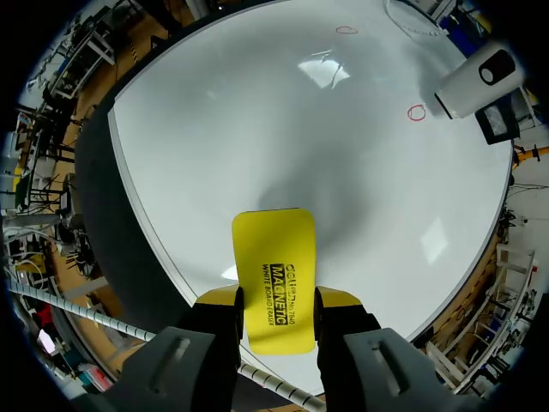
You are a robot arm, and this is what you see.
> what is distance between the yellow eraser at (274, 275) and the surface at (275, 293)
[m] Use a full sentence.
Measured point to point, the yellow eraser at (274, 275) and the surface at (275, 293) are 0.011 metres apart.
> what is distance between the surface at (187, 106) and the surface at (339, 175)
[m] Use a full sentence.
Measured point to point, the surface at (187, 106) and the surface at (339, 175) are 0.182 metres apart.
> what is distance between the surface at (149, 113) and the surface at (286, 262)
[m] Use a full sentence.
Measured point to point, the surface at (149, 113) and the surface at (286, 262) are 0.240 metres apart.
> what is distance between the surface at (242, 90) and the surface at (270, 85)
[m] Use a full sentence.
Measured point to point, the surface at (242, 90) and the surface at (270, 85) are 0.031 metres apart.
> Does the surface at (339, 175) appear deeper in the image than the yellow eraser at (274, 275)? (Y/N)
Y
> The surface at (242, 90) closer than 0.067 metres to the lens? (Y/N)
N
